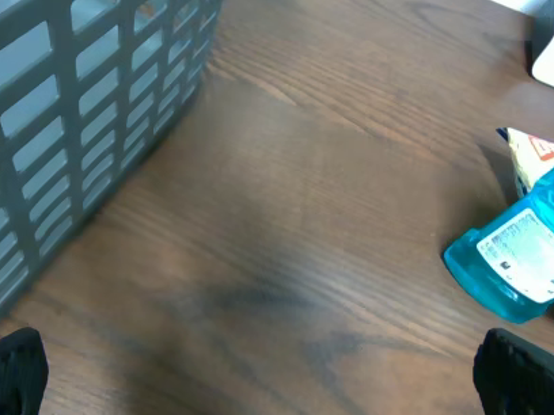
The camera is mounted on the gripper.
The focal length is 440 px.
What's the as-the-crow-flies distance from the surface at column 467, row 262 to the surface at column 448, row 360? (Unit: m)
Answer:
0.074 m
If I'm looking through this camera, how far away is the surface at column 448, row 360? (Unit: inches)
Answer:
12.7 in
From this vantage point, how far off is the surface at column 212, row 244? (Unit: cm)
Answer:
31.8 cm
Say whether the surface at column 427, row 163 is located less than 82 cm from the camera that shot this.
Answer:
Yes
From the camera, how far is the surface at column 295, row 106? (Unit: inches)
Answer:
16.0 in
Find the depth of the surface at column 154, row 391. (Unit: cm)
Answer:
26.1 cm
